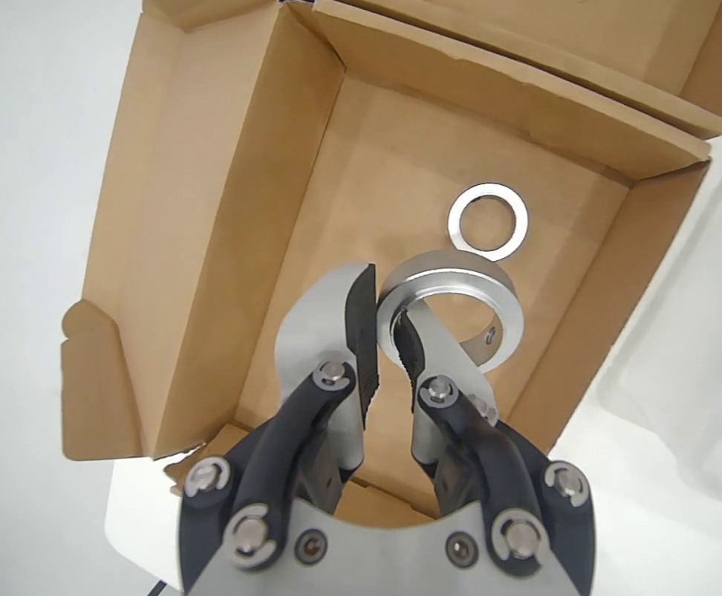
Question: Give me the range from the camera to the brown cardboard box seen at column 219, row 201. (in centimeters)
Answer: 21.0 cm.

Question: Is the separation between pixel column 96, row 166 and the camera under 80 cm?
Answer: No.

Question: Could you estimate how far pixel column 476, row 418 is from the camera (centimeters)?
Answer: I'd say 7.8 cm.

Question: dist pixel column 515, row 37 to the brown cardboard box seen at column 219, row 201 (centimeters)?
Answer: Roughly 17.5 cm.

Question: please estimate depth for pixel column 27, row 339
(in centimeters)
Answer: It's 132.3 cm away.

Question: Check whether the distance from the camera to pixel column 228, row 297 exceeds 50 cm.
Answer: No.

